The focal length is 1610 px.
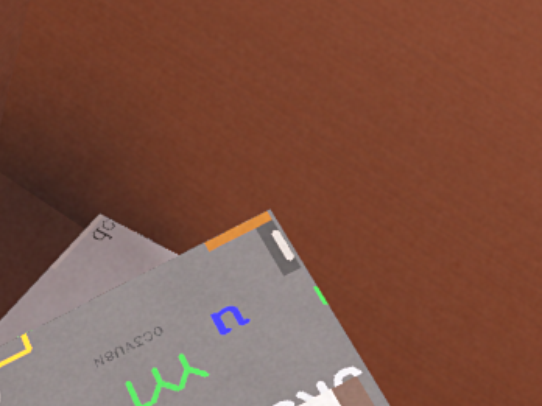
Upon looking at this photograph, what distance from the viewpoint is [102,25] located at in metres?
0.511

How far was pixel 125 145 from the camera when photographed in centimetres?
54.1

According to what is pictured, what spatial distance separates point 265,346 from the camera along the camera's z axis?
0.976 feet

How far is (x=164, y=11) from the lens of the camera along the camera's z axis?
0.494 m

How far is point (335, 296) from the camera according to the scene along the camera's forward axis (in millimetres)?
535

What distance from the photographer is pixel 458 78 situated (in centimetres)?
45.2

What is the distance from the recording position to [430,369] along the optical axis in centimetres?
53.3
